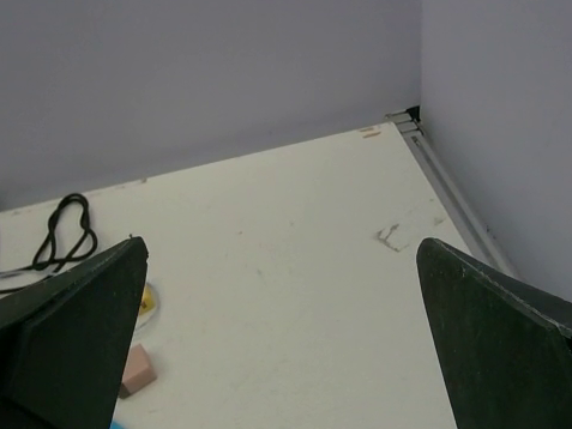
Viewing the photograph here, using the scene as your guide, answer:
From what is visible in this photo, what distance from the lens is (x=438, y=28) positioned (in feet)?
2.229

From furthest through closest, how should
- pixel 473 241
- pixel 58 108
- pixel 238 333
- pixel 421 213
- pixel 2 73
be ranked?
pixel 58 108, pixel 2 73, pixel 421 213, pixel 473 241, pixel 238 333

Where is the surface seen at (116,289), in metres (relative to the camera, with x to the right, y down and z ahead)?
(-0.045, 0.020, 0.127)

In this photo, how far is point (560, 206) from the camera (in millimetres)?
475

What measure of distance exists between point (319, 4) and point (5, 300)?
69.7 centimetres

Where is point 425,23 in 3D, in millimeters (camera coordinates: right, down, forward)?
(219, -302, 728)

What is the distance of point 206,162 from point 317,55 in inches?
10.54

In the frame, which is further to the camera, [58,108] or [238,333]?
[58,108]

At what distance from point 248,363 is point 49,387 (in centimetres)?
45.7

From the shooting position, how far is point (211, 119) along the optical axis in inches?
31.52

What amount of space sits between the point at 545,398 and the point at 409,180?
0.641 meters

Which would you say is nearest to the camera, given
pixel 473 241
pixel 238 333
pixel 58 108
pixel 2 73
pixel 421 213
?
pixel 238 333

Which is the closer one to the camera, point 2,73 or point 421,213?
point 421,213

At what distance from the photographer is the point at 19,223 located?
788mm

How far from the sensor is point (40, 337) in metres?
0.088

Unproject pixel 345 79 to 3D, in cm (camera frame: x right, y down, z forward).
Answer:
(10.1, -22.8, 78.9)

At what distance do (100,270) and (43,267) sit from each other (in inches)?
25.89

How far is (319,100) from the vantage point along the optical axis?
0.806 meters

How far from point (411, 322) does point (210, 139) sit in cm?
47.5

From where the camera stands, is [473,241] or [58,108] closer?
[473,241]

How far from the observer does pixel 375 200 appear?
2.227 feet

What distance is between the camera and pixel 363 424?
0.461 meters

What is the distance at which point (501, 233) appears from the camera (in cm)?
61.4
